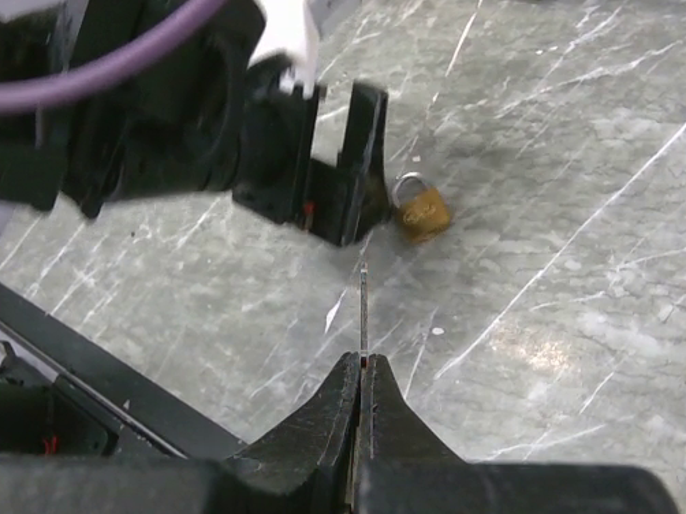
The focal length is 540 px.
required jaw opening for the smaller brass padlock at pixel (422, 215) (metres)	0.035
